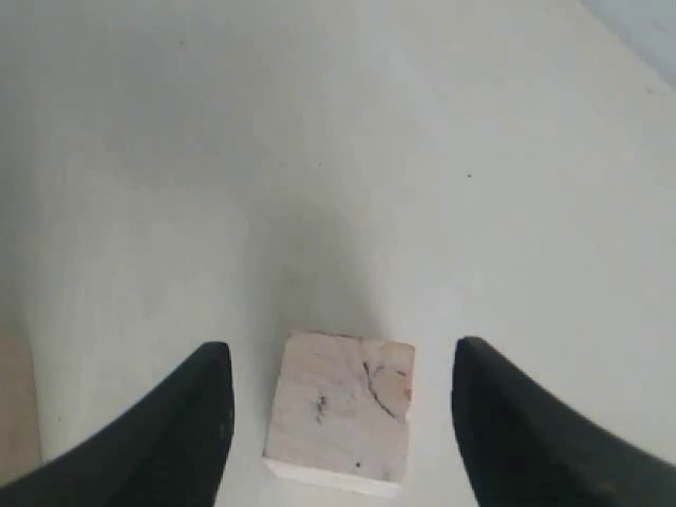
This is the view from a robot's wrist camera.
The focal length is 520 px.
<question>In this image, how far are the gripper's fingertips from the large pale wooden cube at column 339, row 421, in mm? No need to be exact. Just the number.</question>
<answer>39</answer>
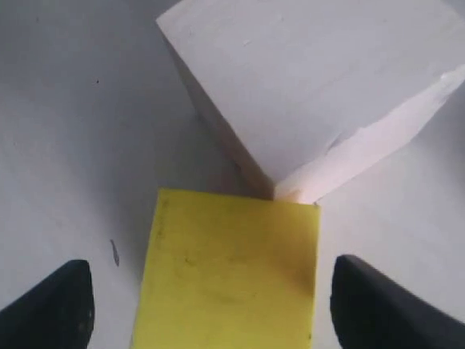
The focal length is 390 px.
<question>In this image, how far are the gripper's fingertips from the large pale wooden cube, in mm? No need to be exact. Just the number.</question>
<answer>71</answer>
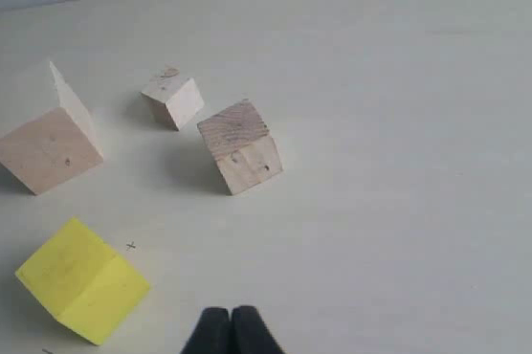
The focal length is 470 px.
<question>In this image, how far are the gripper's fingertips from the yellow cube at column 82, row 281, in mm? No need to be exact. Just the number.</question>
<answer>226</answer>
